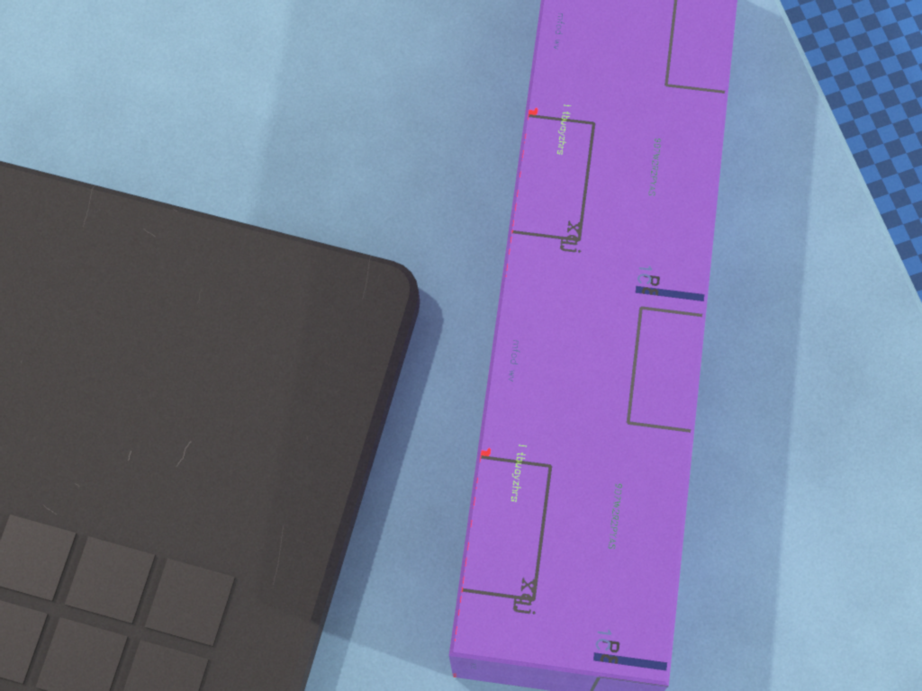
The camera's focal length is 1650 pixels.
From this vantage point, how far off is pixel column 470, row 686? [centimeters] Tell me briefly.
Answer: Roughly 37.5 centimeters.
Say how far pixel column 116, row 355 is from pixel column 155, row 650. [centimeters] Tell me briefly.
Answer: I'd say 7.0 centimeters.
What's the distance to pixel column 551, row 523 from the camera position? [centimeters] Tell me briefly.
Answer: I'd say 34.5 centimeters.
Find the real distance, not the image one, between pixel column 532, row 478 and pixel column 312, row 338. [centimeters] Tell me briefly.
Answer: Looks like 7.1 centimeters.
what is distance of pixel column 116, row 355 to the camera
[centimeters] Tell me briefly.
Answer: I'd say 38.8 centimeters.
